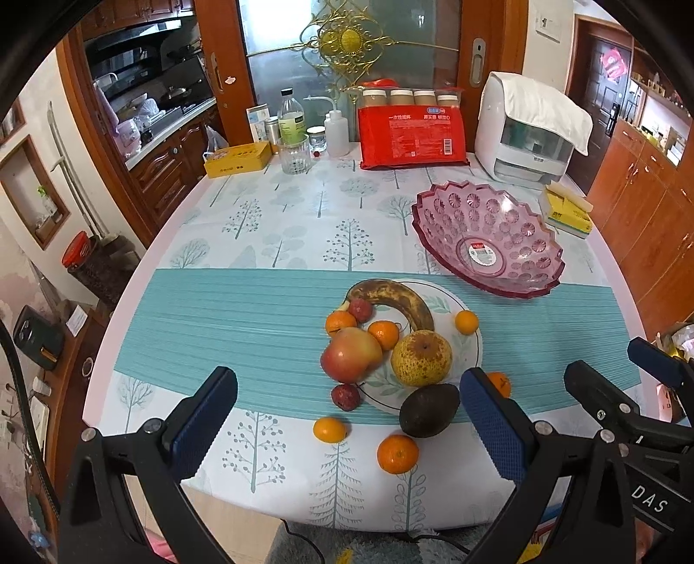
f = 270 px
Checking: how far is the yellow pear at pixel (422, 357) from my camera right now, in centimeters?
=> 27.6 cm
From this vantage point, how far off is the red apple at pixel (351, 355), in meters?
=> 0.279 m
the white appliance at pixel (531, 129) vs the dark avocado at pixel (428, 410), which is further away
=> the white appliance
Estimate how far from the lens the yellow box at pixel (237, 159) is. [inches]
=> 24.4 in
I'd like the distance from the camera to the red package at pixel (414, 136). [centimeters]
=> 54.2 cm
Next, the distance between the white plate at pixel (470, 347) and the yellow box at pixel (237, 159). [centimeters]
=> 70.3 cm
